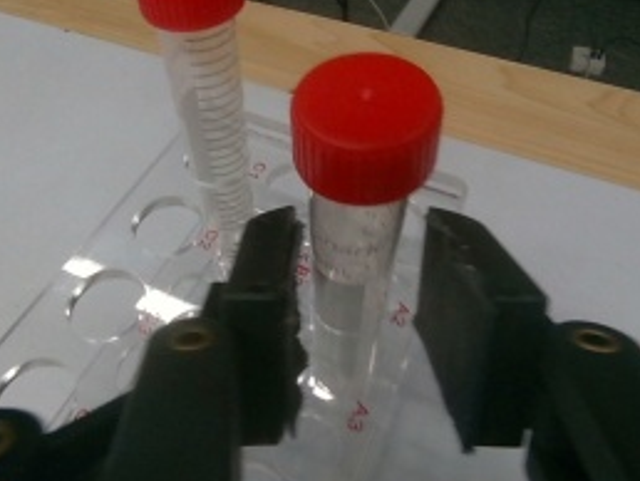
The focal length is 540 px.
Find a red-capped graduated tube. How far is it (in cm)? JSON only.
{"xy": [368, 102], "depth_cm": 7.1}
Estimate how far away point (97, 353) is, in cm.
10.0
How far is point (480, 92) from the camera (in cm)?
29.5
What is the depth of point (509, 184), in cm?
23.0
